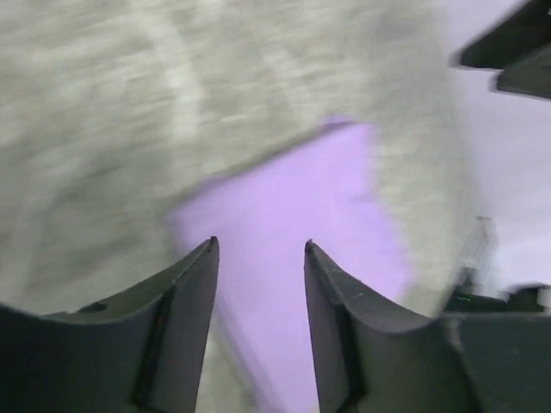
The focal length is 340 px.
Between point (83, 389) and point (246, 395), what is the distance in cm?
26.7

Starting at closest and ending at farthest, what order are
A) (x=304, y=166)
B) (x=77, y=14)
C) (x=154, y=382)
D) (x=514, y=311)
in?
(x=154, y=382) < (x=77, y=14) < (x=304, y=166) < (x=514, y=311)

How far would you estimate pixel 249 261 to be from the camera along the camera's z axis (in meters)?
0.267

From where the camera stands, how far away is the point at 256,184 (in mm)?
280

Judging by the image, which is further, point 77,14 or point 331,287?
point 77,14

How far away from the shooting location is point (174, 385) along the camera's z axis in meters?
0.086

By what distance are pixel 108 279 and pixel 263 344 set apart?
0.132 metres

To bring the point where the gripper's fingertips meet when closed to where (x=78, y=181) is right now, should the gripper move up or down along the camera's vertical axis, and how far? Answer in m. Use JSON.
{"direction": "up", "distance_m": 0.034}

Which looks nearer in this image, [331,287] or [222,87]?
[331,287]

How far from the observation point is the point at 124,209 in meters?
0.220

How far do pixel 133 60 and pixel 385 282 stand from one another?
33.0 cm

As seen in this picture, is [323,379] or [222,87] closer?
[323,379]

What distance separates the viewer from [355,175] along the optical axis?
38.2cm

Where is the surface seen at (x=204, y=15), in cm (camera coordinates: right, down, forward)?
(-5.6, -15.6, 27.0)

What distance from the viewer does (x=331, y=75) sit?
0.388 meters

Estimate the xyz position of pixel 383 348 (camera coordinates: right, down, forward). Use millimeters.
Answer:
(15, 19, 46)

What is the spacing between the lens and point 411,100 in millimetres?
540

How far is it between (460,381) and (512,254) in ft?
3.155

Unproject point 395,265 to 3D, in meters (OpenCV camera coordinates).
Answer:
(0.145, 0.068, 0.401)

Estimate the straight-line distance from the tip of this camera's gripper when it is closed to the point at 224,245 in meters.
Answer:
0.108

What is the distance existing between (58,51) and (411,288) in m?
0.507

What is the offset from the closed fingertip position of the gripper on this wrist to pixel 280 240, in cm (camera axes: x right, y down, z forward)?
(1.1, 1.0, 14.1)

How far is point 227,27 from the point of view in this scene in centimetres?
28.6

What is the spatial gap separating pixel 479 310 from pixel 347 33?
0.504 meters

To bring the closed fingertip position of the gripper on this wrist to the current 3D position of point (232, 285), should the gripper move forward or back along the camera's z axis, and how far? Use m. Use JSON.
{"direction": "forward", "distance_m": 0.105}

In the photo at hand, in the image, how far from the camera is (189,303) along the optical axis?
0.098m

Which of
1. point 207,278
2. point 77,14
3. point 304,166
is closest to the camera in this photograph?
point 207,278
